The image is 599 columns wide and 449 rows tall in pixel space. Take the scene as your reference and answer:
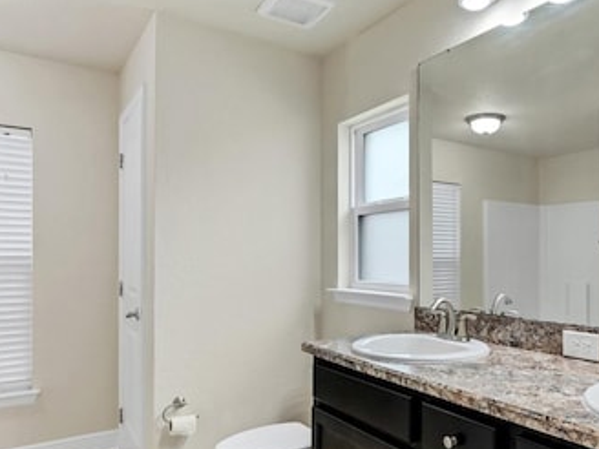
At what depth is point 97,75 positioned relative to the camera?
344 cm

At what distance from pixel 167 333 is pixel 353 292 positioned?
93cm

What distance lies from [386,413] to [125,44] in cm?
250

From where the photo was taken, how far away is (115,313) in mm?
3398

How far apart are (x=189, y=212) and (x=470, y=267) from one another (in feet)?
4.64

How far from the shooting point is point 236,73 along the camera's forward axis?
2795 mm

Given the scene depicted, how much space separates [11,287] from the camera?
10.4 ft

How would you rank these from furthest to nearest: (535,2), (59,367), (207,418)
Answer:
(59,367), (207,418), (535,2)

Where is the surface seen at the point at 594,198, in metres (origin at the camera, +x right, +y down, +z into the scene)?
(0.95, -0.09, 1.48)

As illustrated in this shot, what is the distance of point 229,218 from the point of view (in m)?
2.74

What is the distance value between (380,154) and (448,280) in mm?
896

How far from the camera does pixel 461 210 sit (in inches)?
78.4

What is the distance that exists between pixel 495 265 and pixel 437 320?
0.38 m

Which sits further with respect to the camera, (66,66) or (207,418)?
(66,66)

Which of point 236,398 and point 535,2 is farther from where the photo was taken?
point 236,398

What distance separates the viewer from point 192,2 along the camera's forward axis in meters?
2.49

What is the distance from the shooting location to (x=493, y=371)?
137cm

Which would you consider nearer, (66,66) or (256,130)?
(256,130)

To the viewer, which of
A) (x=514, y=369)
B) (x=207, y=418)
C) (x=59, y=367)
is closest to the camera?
(x=514, y=369)

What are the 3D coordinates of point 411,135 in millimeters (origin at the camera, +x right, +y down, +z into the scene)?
(523, -401, 2252)

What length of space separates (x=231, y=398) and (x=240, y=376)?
0.38 feet

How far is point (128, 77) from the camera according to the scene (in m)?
3.17

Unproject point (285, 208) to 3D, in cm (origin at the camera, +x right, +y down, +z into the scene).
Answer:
(-5, -8, 289)
